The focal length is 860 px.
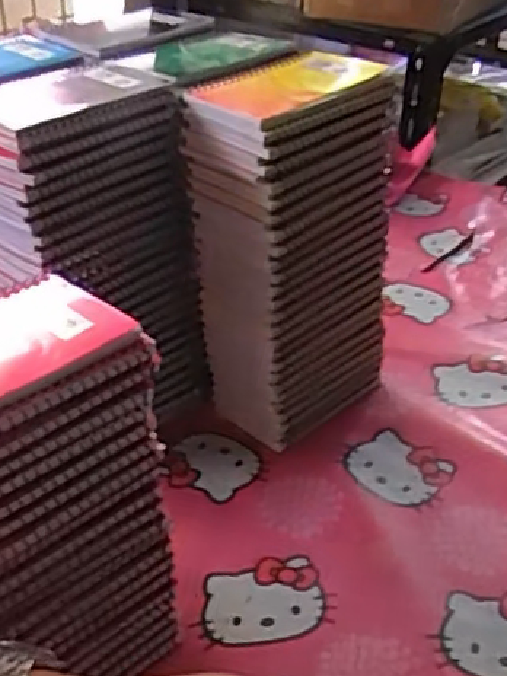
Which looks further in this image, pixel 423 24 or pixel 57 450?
pixel 423 24

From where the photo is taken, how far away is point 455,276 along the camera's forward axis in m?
0.948

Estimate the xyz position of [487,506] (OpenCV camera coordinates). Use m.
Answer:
(0.177, 0.128, 0.655)

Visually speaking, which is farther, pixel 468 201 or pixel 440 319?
pixel 468 201

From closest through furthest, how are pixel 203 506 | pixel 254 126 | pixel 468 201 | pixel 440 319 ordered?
pixel 254 126
pixel 203 506
pixel 440 319
pixel 468 201

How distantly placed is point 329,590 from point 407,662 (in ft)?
0.232

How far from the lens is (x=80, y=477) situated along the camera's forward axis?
433mm

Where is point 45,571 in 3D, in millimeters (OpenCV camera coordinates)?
(-106, 119, 442)

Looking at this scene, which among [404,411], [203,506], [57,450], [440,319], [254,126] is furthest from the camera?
[440,319]

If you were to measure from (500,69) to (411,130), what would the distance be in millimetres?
809

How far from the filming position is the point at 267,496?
67.5cm

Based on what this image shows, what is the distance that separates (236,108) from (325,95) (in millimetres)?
60

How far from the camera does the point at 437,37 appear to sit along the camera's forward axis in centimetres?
116.9

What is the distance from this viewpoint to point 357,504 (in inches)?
26.35

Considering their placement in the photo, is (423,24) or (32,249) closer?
(32,249)

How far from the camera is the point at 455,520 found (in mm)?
645

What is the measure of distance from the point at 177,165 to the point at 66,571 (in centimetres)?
32.3

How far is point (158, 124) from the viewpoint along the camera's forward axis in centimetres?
62.0

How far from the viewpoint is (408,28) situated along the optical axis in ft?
3.839

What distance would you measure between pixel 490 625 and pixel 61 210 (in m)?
0.397

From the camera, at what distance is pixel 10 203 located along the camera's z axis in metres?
0.573

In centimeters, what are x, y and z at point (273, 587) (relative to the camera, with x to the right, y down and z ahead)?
(1.4, 17.2, 59.6)

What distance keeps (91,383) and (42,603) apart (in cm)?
12.4
